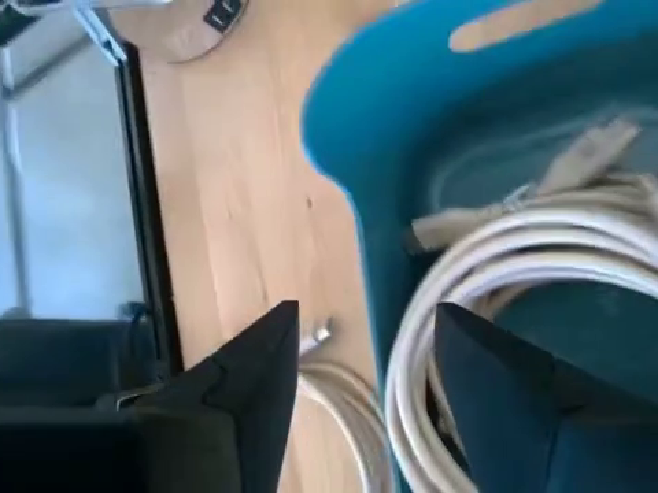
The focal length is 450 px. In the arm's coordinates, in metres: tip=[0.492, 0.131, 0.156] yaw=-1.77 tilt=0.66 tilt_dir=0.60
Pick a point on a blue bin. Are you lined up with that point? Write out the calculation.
Blue bin: pixel (411, 102)
Spot straight below the gripper: (485, 299)
Offset right in the image ≈ -0.019 m
Offset up in the image ≈ 0.093 m
Image right, in the arm's axes = (cos(yaw), sin(yaw)) = (cos(-1.77), sin(-1.77)) = (-0.198, -0.980)
Image up, in the arm's axes = (-sin(yaw), cos(yaw)) = (0.980, -0.198)
Move = offset right × image right + offset up × image up = -0.019 × (-0.198, -0.980) + 0.093 × (0.980, -0.198) = (0.095, 0.000) m
Target = tip + move = (0.492, 0.131) + (0.095, 0.000) = (0.587, 0.131) m
Length of the move = √(0.095² + 0.000²) = 0.095 m
Lined up (within 0.02 m)? 0.095 ≥ 0.02, so no
